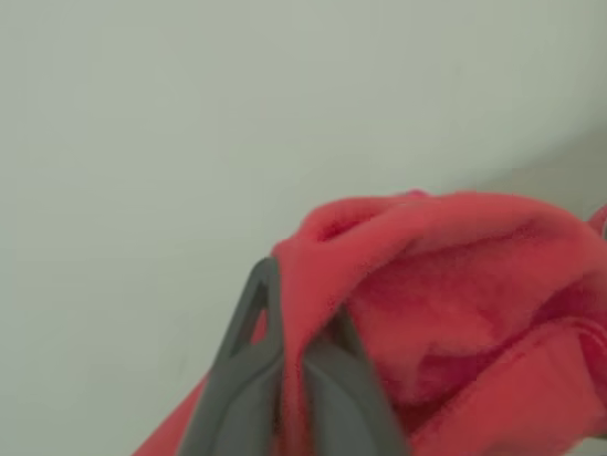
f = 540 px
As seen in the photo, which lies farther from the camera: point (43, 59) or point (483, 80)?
point (483, 80)
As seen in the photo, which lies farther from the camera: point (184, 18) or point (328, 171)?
point (328, 171)
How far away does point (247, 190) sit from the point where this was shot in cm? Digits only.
62.3
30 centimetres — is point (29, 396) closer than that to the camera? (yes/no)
no
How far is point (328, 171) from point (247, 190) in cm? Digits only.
12.0
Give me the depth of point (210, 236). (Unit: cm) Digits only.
61.7
